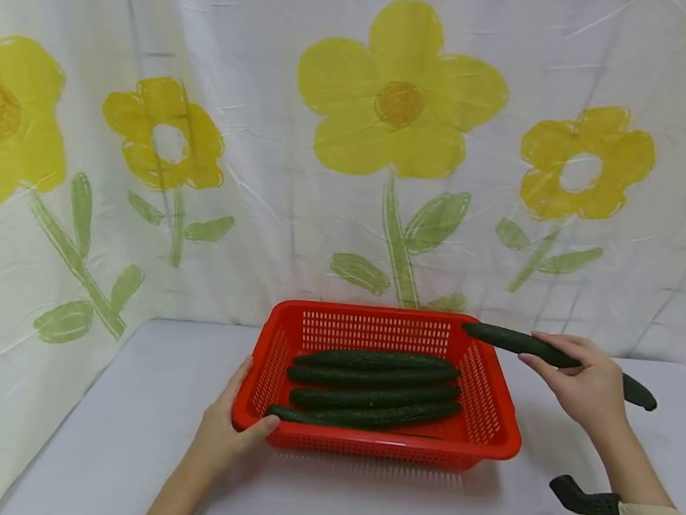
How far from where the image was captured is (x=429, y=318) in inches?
27.72

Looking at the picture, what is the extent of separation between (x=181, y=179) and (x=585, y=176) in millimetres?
582

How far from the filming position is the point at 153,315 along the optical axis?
77.1 centimetres

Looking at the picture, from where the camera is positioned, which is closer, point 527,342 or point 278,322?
point 527,342

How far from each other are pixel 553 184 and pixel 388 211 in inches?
9.21

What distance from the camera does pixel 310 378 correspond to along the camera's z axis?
65.2 cm

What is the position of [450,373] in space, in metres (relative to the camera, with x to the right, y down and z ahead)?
(0.174, 0.209, 0.685)

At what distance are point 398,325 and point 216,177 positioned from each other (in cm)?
39.6

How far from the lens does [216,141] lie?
1.856 ft

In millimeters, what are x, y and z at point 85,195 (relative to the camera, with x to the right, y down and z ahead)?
(-383, -101, 590)

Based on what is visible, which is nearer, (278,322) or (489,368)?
(489,368)

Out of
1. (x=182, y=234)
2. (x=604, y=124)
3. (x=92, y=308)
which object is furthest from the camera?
(x=182, y=234)

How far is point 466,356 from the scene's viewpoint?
26.26 inches

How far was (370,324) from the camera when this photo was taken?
690mm

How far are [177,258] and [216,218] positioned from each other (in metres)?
0.112

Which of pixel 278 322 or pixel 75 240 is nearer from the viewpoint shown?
pixel 75 240

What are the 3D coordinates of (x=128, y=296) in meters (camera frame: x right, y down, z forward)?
(-0.381, 0.076, 0.716)

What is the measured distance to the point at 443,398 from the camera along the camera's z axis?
0.642 metres

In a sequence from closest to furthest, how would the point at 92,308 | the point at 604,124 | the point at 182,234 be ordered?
the point at 604,124 → the point at 92,308 → the point at 182,234

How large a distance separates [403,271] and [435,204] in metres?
0.148

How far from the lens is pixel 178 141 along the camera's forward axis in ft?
1.873

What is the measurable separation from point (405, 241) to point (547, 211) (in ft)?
0.703

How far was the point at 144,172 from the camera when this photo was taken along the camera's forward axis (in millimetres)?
595
